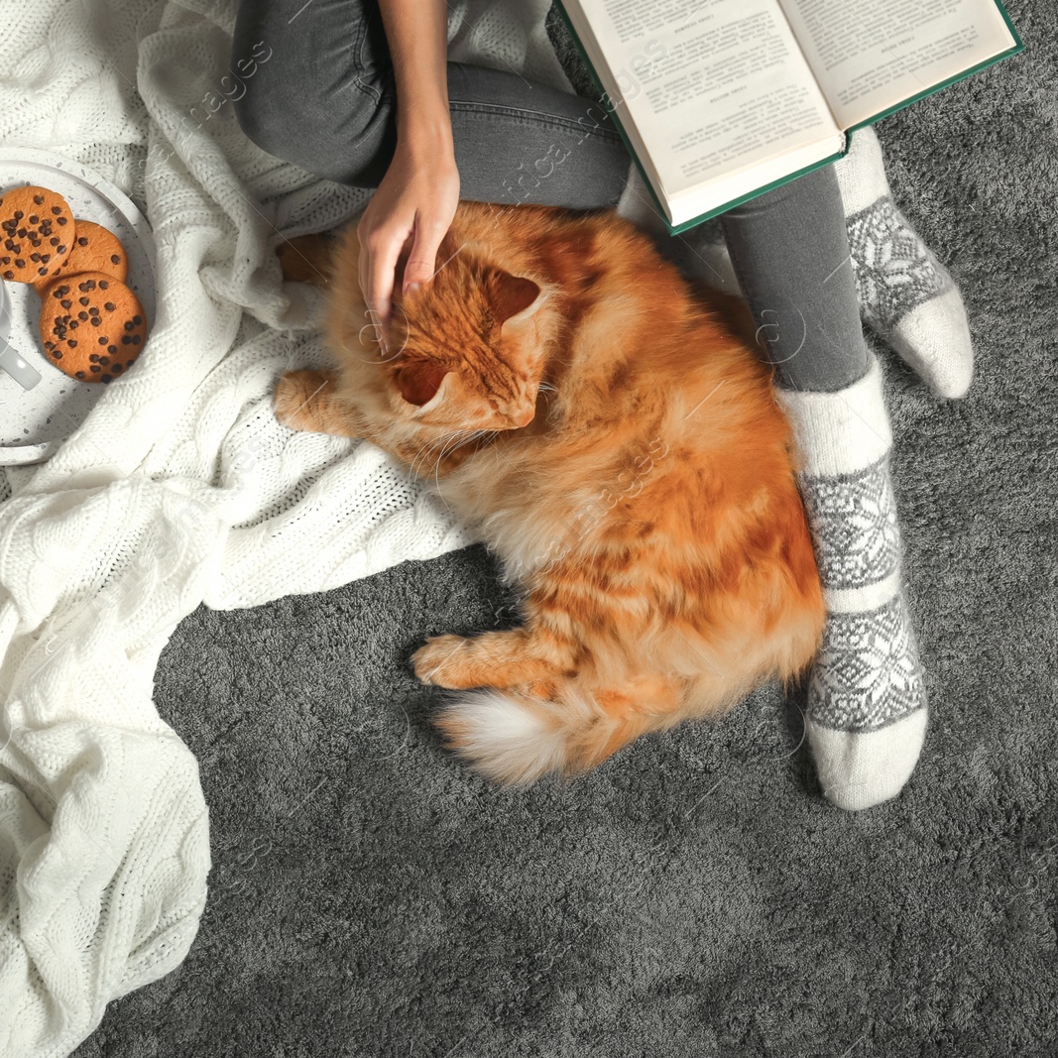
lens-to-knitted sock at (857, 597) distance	880 millimeters.
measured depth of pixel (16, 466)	871 millimeters.
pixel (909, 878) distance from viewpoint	936 millimeters.
